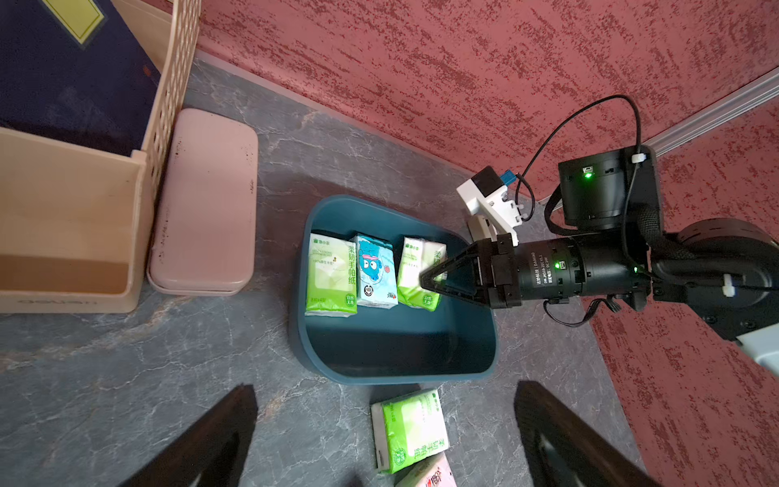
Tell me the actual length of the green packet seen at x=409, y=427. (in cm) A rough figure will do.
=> Approximately 8 centimetres.
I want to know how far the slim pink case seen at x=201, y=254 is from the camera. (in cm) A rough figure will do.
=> Approximately 22 centimetres.
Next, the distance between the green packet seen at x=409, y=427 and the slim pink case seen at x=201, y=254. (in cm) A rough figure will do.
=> Approximately 23 centimetres.
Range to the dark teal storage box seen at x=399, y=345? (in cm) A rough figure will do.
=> Approximately 32 centimetres.
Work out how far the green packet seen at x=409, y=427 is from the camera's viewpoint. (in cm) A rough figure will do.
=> Approximately 26 centimetres.
